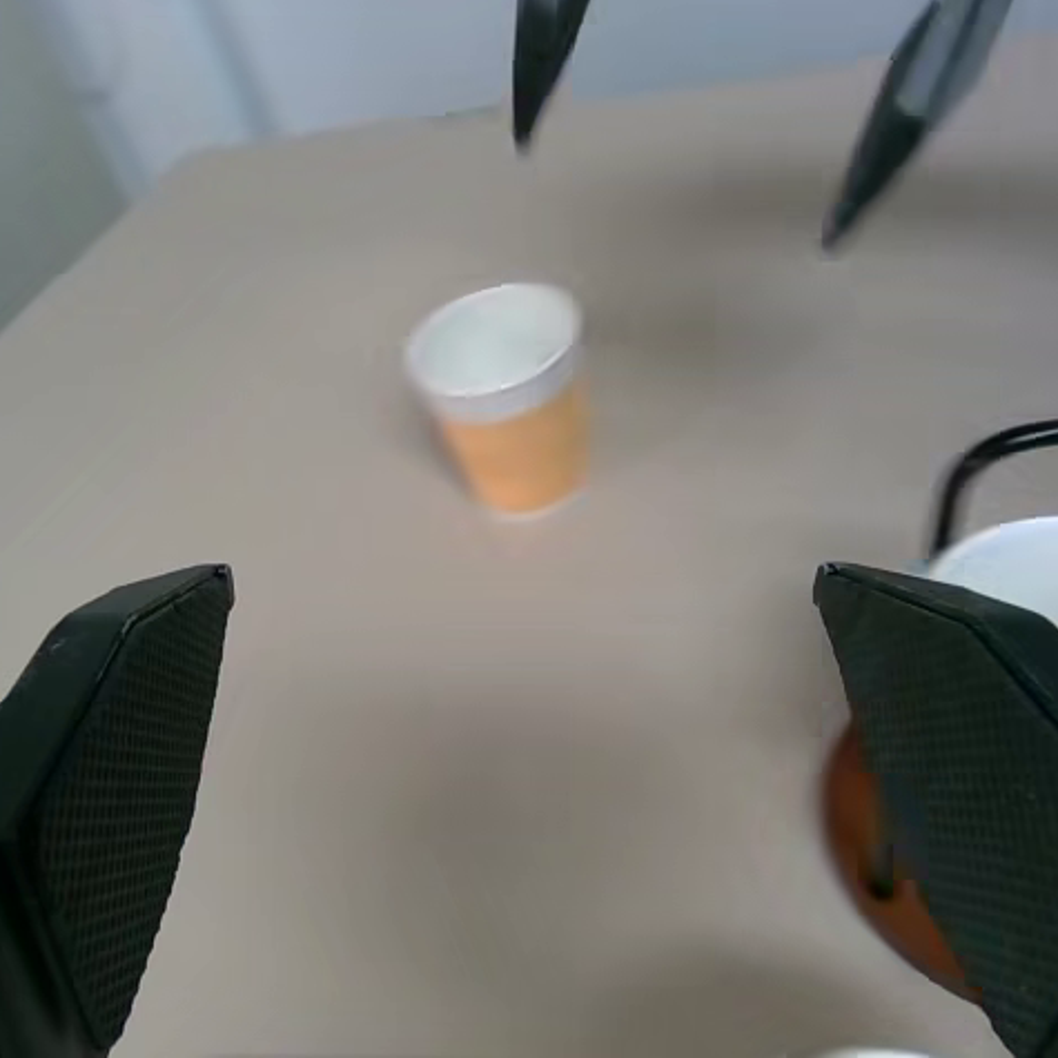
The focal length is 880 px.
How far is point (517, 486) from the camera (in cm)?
37.2
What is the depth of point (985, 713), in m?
0.07
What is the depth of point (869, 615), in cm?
9.3
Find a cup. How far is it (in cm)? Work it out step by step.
Pixel: (497, 357)
Edges: (490, 287), (503, 514)
Size in the image = √((503 − 490)² + (514 − 287)²) = 227 px
Actual size ≈ 9.6 cm
Depth = focal length × actual size / size in the image = 880 × 9.6 / 227 = 37.2 cm
